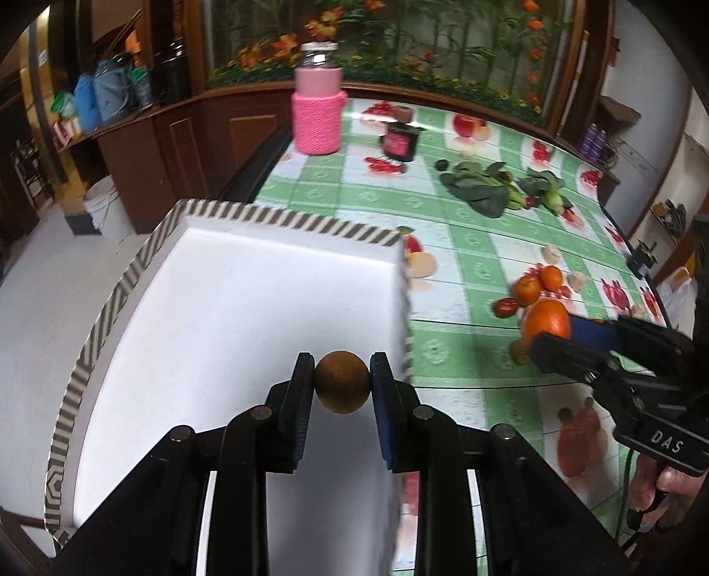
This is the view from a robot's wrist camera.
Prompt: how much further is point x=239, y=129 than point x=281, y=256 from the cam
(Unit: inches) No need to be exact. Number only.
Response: 33

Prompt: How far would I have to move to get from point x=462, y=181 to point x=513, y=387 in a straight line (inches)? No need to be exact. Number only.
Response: 12

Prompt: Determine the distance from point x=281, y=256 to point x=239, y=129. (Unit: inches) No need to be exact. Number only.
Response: 47

